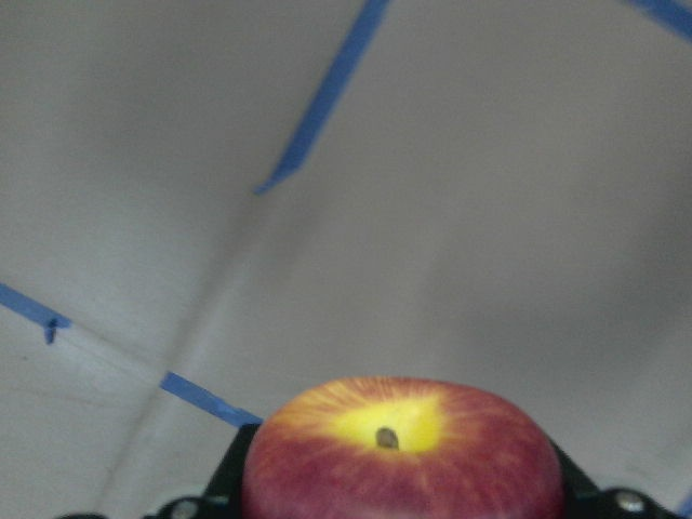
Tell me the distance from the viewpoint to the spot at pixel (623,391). About 223 millimetres.
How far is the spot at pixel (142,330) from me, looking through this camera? That's 233 millimetres.
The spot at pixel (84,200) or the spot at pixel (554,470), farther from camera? The spot at pixel (84,200), by depth.
